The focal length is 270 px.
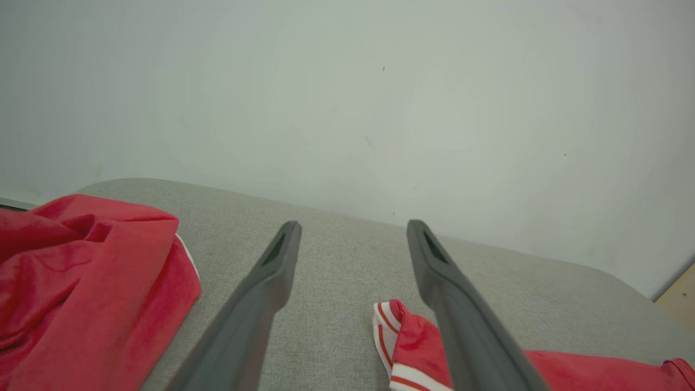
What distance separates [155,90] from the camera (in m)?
0.552

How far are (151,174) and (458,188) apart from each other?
2.526ft

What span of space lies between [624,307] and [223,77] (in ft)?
2.772

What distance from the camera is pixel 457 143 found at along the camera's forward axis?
0.663m

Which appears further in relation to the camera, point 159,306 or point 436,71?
point 436,71

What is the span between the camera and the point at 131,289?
0.149 meters

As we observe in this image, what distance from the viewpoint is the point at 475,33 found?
1.845 ft

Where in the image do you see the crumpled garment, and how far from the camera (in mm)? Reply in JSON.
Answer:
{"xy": [81, 271], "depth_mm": 142}

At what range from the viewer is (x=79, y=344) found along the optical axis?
117 millimetres

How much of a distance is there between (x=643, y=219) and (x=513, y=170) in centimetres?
56.3

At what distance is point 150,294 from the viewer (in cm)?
17.1

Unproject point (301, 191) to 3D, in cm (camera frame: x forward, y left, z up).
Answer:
(67.9, 11.3, -0.7)

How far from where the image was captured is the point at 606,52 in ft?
1.970

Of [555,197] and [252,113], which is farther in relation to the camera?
[555,197]

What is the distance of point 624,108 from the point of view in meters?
0.662

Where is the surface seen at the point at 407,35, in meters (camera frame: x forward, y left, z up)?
(0.553, -0.129, 0.321)

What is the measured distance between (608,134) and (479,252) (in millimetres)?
600

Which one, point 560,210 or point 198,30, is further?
point 560,210
